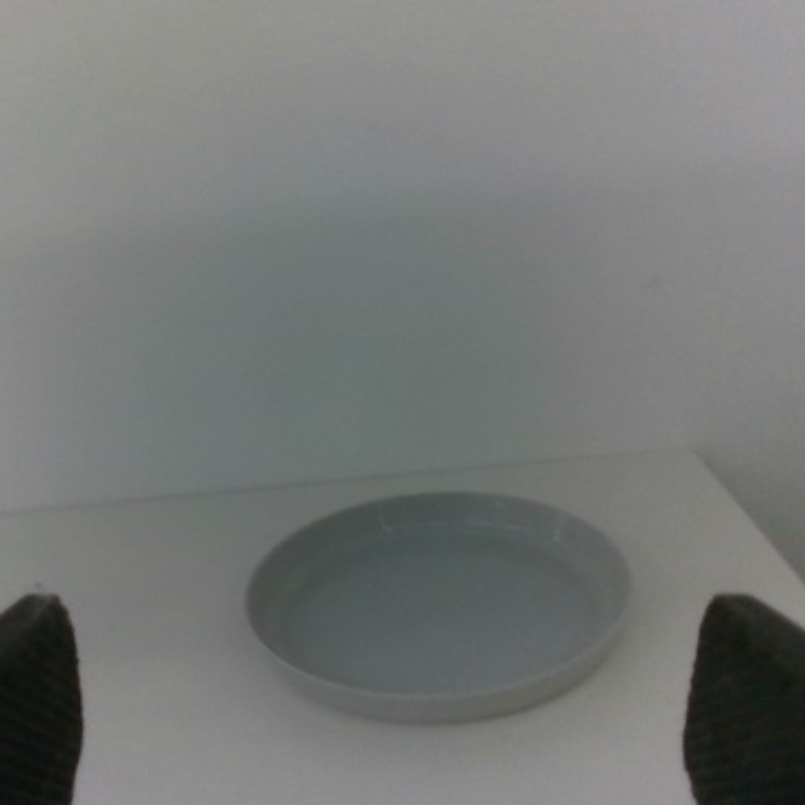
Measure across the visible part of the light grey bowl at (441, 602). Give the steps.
True size ≈ 18.1 cm
Opposite edges: (247, 608), (629, 608)
Size in pixels = 629 − 247 = 382 px
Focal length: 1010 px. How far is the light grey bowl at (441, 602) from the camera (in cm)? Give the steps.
Distance from the camera = focal length × true size ÷ size in pixels = 1010 × 18.1 ÷ 382 = 47.9 cm
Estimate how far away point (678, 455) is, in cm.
64.6
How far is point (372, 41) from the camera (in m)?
0.56
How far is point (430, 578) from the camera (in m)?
0.53
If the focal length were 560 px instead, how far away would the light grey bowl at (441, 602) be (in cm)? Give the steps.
Distance from the camera = focal length × true size ÷ size in pixels = 560 × 18.1 ÷ 382 = 26.5 cm
